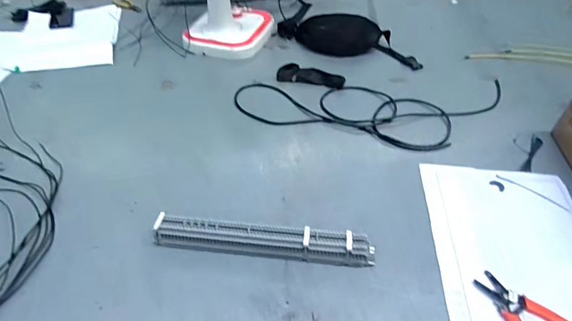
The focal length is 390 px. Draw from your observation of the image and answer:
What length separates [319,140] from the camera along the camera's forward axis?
94.7cm

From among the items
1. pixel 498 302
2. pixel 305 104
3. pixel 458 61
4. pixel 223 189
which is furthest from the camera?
pixel 458 61

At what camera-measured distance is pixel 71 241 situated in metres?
0.716

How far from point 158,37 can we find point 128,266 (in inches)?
34.06

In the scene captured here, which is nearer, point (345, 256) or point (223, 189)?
point (345, 256)

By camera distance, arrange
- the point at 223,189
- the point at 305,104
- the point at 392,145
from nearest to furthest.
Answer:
the point at 223,189 → the point at 392,145 → the point at 305,104

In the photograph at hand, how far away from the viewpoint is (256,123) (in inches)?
39.12

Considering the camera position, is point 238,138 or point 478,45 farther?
point 478,45

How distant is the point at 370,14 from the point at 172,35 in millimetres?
785

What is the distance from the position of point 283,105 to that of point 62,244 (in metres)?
0.608

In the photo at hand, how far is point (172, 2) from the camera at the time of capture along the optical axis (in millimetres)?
1411

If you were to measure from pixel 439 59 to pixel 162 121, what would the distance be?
0.920m

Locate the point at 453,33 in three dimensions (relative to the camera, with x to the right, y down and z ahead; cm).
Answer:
(63.8, -48.5, 149.7)

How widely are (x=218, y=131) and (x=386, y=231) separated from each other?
0.474 meters

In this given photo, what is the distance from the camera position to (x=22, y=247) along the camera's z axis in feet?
2.245

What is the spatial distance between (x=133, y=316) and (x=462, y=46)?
132.2 cm

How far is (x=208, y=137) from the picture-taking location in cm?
95.9

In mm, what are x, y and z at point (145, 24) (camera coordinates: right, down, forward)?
(-474, -457, 1319)

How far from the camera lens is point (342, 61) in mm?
1277

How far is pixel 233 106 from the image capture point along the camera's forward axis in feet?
3.446

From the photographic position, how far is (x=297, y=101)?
42.42 inches

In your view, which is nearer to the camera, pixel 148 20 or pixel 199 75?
pixel 199 75

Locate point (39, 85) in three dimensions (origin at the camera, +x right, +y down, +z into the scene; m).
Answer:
(-0.699, -0.213, 1.112)
